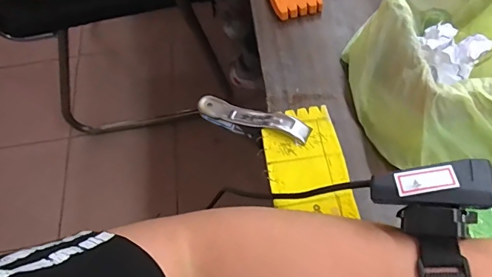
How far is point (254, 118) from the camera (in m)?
0.395
